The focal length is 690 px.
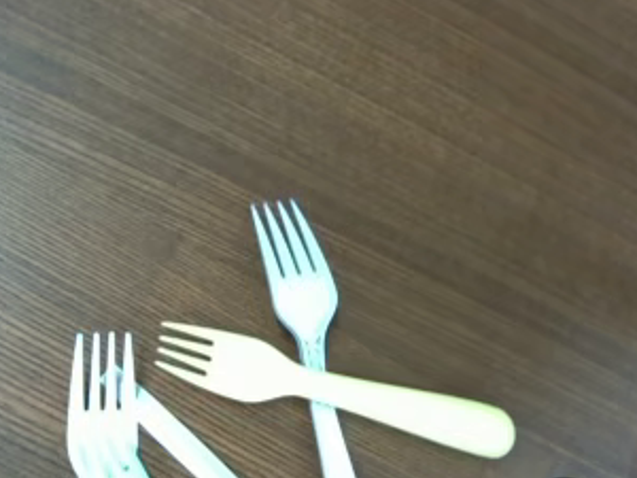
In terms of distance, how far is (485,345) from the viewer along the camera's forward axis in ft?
1.054

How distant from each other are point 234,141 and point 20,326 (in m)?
0.122

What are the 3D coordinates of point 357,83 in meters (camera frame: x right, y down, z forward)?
(0.017, -0.073, 0.334)

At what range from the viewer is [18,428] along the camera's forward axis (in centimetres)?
24.6

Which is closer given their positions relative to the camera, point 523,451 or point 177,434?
point 177,434

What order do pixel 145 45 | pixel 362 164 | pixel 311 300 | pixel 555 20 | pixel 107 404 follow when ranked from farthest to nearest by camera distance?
pixel 555 20 → pixel 362 164 → pixel 145 45 → pixel 311 300 → pixel 107 404

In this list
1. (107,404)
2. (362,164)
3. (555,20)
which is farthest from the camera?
(555,20)

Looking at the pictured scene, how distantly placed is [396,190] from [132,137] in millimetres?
122

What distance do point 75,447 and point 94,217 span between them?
3.64 inches

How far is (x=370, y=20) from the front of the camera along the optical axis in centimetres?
34.6

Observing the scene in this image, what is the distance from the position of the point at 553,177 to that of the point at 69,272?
0.234m

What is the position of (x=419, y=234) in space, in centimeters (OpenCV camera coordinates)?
(4.4, -0.2, 32.4)

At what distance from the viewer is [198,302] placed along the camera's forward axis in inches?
11.11

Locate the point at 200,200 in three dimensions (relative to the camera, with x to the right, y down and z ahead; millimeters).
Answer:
(-51, -16, 294)

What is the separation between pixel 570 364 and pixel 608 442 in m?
0.038

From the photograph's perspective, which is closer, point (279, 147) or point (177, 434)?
point (177, 434)

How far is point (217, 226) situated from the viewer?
0.293m

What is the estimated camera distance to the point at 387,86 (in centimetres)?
33.9

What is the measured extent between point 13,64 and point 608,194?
0.288 meters

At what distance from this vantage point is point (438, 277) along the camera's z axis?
322mm

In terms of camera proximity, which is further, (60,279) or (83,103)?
(83,103)

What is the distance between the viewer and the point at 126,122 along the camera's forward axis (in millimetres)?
292

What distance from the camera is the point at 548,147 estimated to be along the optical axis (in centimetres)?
36.0
